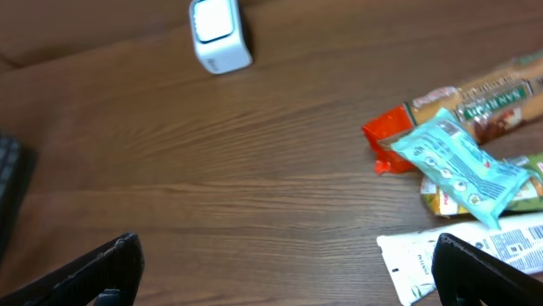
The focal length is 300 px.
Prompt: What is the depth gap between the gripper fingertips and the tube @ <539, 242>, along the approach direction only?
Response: It's 0.148m.

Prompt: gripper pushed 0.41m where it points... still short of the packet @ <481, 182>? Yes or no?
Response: no

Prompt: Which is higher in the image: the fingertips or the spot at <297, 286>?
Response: In the image, the fingertips appear higher than the spot at <297, 286>.

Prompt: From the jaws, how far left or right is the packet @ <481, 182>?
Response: Estimate: 0.198m to the right.

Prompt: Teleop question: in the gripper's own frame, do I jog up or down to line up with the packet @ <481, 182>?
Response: Move down.

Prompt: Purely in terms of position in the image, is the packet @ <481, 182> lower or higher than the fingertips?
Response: The packet @ <481, 182> is higher in the image.

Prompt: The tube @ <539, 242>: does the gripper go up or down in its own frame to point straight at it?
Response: Go down.

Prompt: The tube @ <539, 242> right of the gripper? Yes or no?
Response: yes

